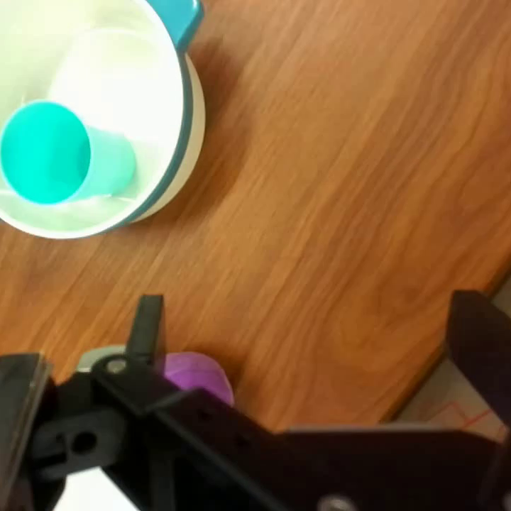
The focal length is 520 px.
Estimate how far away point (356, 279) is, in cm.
27.7
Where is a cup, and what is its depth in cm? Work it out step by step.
Position in the image: (68, 160)
Endpoints: (3, 131), (120, 191)
Size in the image = √((120 - 3)² + (191 - 131)²) = 131 px
True size ≈ 6.3 cm
Distance = focal length · true size / size in the image = 520 · 6.3 / 131 = 25.0 cm
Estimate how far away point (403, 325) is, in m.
0.28
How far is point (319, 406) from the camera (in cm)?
29.1
